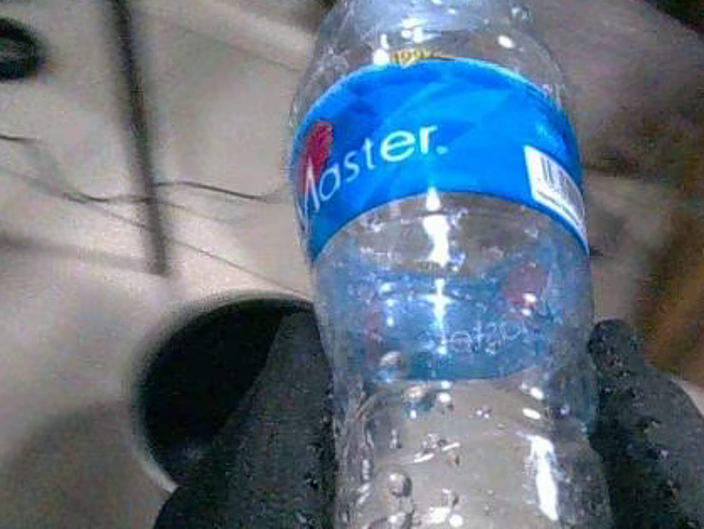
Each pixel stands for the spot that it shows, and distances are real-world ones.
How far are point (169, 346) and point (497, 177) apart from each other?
2.069 feet

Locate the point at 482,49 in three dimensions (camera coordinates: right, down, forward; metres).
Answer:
(0.020, -0.032, 0.103)

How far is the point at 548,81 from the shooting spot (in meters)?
0.107

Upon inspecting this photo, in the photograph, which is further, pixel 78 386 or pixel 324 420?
pixel 78 386

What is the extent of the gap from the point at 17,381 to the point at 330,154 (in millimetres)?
901

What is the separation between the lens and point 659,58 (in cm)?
83.4

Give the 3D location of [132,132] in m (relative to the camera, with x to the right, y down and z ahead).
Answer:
(-0.255, -0.153, 0.825)

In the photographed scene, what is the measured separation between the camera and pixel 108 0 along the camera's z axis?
0.707 meters

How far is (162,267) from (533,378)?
962 mm

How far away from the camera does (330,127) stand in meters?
0.098

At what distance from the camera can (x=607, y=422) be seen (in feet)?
0.244

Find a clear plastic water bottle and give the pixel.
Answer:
(445, 334)

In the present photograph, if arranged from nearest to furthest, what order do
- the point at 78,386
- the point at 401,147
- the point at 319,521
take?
the point at 319,521 < the point at 401,147 < the point at 78,386

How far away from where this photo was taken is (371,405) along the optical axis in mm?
75

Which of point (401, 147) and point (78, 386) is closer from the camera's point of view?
point (401, 147)

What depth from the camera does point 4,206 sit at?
1.041 meters

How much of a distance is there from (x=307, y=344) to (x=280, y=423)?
1.8 centimetres

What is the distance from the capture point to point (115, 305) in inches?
37.51
